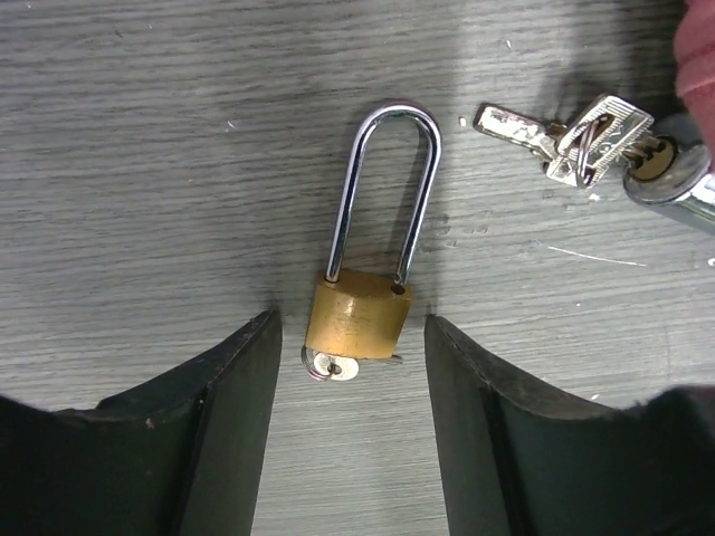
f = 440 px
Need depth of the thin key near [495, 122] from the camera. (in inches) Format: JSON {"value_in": 4.4}
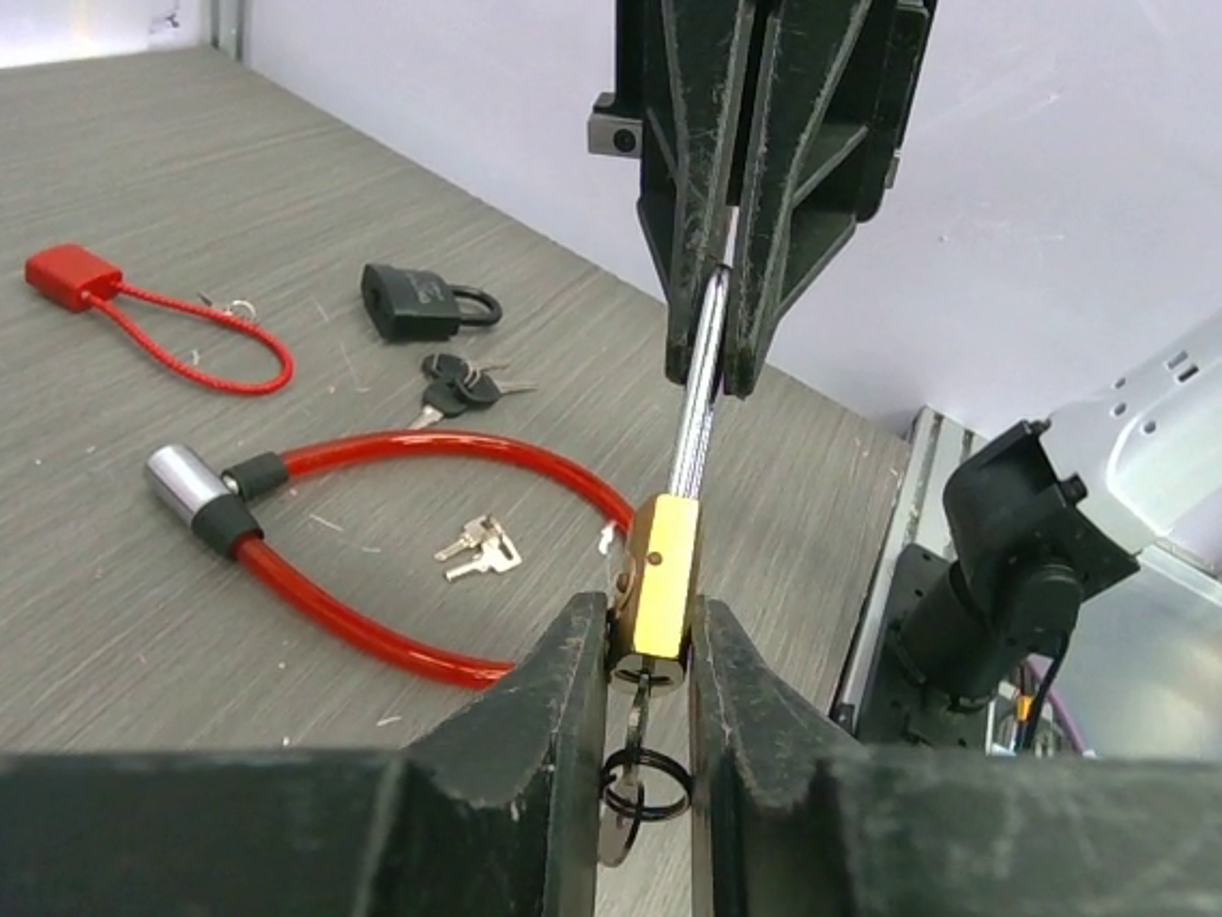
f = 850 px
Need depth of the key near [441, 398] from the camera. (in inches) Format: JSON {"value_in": 19.8}
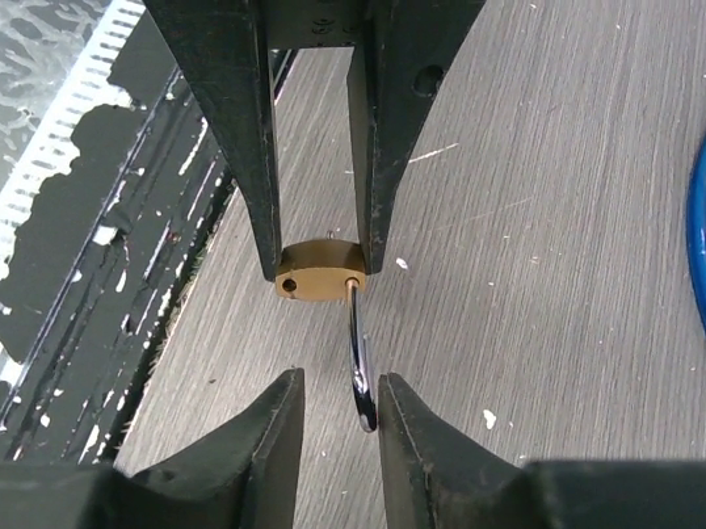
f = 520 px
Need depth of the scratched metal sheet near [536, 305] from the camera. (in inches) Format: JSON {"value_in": 12.5}
